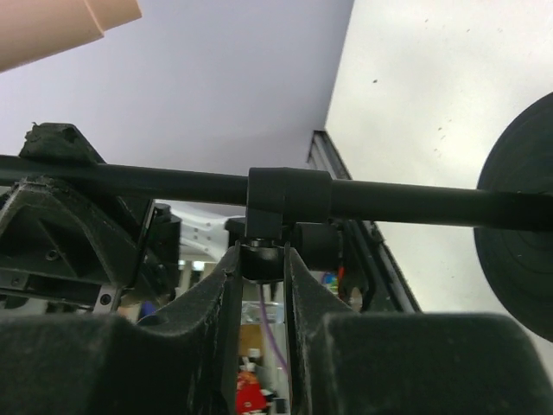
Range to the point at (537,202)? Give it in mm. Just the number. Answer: 142
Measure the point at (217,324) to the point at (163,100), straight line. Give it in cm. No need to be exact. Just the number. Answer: 60
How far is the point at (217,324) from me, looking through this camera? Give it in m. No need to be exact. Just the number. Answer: 0.09
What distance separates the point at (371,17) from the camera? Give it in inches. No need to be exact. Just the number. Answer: 16
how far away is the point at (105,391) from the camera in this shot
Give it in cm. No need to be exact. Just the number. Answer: 4
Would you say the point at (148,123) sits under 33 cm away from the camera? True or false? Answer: False
